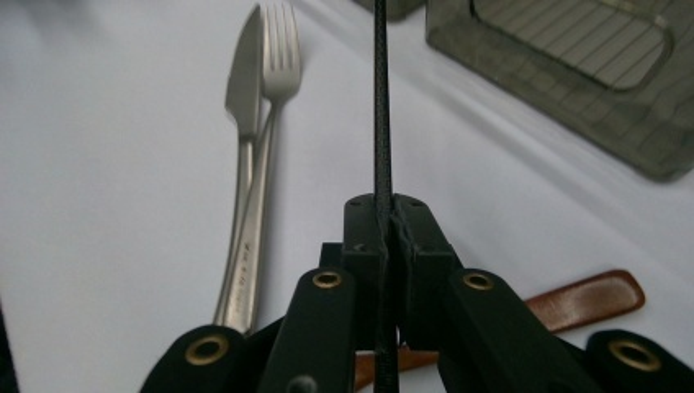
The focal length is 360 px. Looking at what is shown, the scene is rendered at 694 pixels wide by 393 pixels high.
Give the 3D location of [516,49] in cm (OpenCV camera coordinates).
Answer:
(8.0, -7.0, 16.6)

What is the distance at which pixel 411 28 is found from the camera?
8.87 inches

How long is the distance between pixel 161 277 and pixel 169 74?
0.477 feet

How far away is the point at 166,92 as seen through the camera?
0.230m

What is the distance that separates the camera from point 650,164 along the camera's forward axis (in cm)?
14.9

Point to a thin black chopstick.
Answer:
(382, 97)

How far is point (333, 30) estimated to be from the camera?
0.236 meters

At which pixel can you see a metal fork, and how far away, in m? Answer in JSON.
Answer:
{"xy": [279, 58], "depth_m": 0.229}

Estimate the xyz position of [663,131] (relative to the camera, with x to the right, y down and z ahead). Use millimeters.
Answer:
(124, -26, 138)

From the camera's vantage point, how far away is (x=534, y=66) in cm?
16.4

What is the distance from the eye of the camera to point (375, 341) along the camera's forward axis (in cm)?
7.7

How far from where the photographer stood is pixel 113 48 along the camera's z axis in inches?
10.39

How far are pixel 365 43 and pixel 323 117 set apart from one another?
0.209ft

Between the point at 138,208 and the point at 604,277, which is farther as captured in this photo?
the point at 138,208

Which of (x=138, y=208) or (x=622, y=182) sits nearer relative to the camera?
(x=622, y=182)

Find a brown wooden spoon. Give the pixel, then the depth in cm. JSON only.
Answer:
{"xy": [591, 298], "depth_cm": 12.9}

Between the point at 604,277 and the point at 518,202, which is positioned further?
the point at 518,202

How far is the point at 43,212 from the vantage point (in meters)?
0.195

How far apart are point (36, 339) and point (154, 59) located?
18.5cm

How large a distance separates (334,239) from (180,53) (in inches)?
7.31
